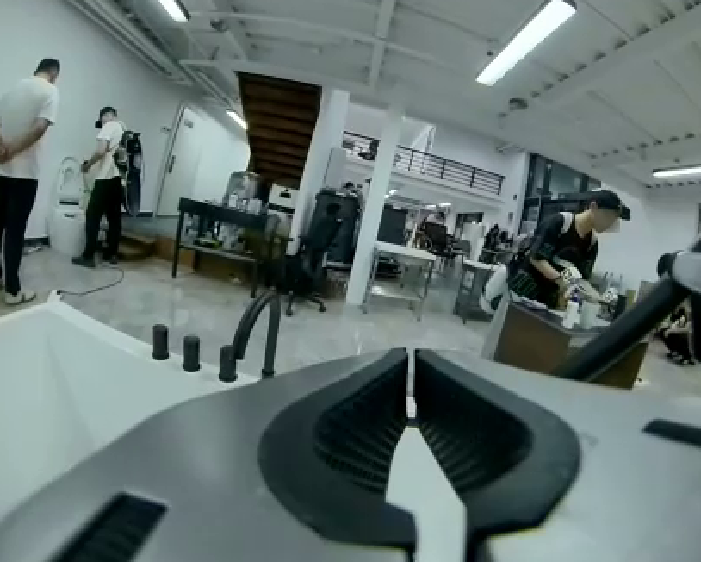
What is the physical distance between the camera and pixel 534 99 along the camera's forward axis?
2.049m

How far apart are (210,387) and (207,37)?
412.5 cm

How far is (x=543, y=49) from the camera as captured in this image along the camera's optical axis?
132.0cm

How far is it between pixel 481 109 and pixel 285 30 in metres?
2.794

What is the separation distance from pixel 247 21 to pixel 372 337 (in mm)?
3735

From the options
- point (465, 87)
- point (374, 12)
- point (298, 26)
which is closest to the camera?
point (374, 12)

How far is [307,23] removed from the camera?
1733 millimetres

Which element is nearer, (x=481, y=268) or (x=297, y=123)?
(x=481, y=268)

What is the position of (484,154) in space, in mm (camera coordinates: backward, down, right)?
(-5570, -3222, 3423)

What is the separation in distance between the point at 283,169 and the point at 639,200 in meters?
7.604

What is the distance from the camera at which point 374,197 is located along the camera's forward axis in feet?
10.022

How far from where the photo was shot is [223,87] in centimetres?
368.2

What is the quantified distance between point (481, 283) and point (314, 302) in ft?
7.034

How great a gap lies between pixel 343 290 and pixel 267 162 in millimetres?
3223

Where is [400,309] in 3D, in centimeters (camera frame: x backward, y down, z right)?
(-345.9, 38.8, 64.9)

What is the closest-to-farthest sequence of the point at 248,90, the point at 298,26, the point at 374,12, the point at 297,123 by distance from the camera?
the point at 374,12
the point at 298,26
the point at 248,90
the point at 297,123

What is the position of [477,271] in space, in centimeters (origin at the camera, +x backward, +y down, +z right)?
(-317.4, -7.9, 166.0)

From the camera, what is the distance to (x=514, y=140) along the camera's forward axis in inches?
114.60

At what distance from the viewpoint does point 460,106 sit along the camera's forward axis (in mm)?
2797

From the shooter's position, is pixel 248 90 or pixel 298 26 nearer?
pixel 298 26

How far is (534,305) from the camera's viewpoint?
1230mm

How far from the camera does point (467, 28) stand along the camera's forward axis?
1459 mm

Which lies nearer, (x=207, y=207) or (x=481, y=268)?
(x=207, y=207)
